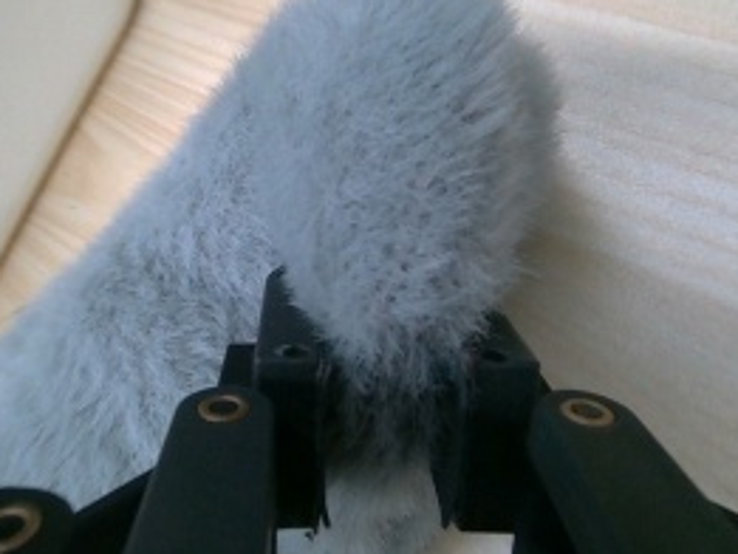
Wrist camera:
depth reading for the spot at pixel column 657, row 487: 2.4 in
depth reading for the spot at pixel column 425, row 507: 3.8 in
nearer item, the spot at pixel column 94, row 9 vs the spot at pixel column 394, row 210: the spot at pixel column 394, row 210
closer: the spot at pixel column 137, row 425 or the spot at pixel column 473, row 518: the spot at pixel column 473, row 518
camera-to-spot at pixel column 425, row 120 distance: 3.2 in
